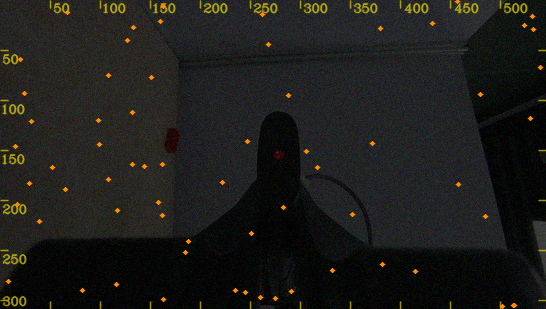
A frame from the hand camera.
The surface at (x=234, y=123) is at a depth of 89 centimeters.
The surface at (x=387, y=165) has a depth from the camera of 85 centimeters.
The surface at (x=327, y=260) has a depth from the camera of 6 centimeters.
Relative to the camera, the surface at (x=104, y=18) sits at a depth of 51 centimeters.
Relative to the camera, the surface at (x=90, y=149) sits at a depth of 45 centimeters.
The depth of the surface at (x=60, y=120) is 39 centimeters.
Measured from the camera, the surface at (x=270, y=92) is 91 centimeters away.
